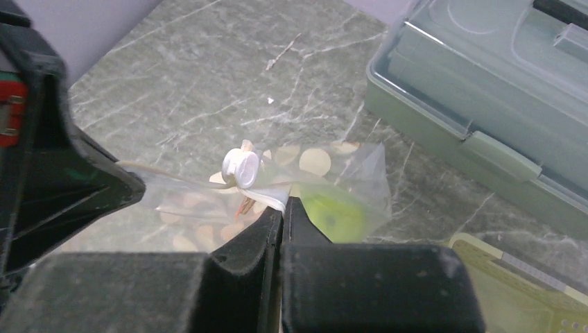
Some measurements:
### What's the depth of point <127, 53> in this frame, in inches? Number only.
22.8

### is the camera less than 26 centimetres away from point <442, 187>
no

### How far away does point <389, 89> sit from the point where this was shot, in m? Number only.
0.425

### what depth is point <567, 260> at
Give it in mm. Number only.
457

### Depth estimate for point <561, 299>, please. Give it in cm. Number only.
38.6

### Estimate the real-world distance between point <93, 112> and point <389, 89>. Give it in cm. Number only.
51.3

